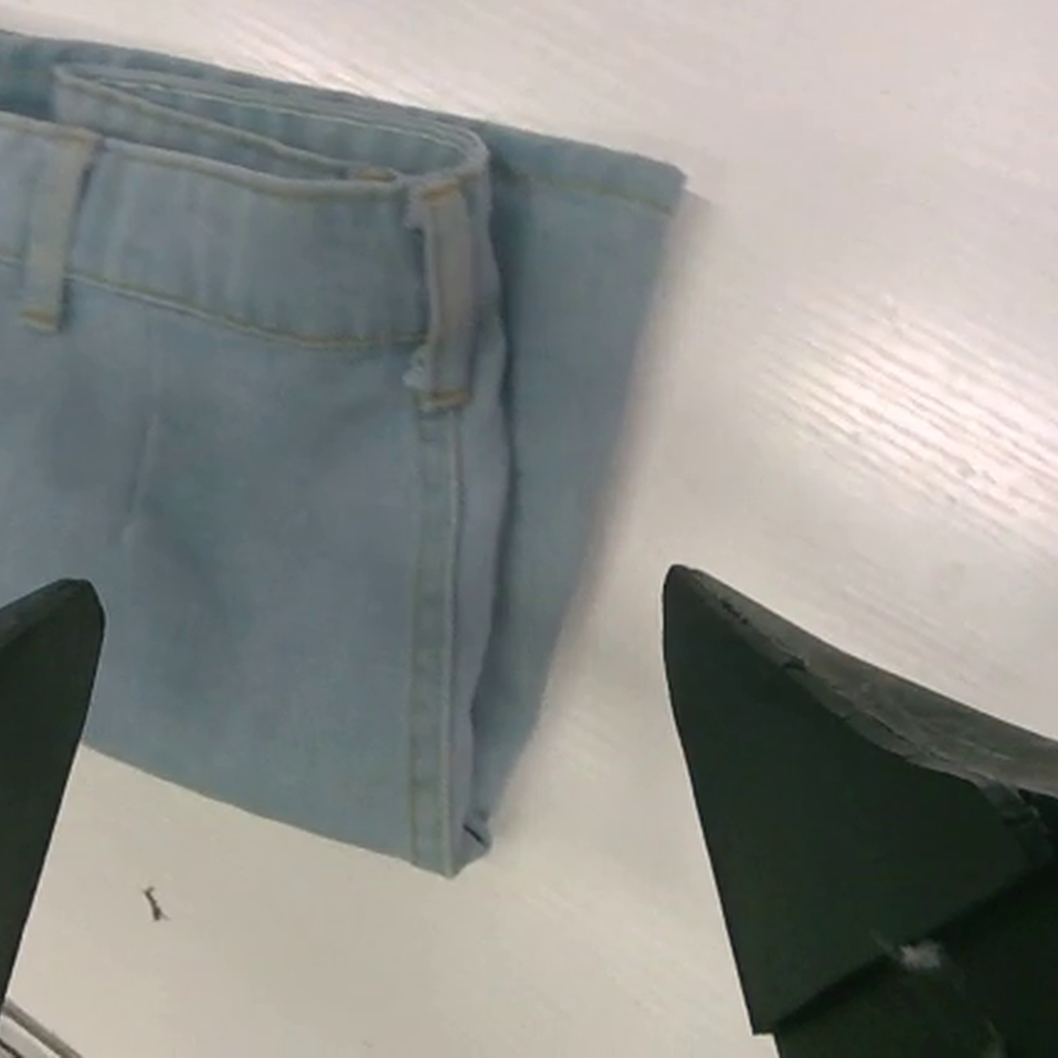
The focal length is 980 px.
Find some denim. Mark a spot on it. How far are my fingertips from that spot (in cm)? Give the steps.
Where the fingertips would meet: at (377, 599), depth ≈ 14.9 cm
Denim: at (262, 356), depth ≈ 28.2 cm
Ahead = object depth − fingertip depth = 28.2 − 14.9 = 13.3 cm
Right of the fingertips ≈ -3.8 cm
Down from the fingertips ≈ -5.3 cm
Distance = √(ahead² + right² + down²) = √(13.3² + (-3.8)² + (-5.3)²) = 14.8 cm
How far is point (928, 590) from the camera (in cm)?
25.4
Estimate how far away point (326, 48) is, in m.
0.278
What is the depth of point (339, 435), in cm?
27.9
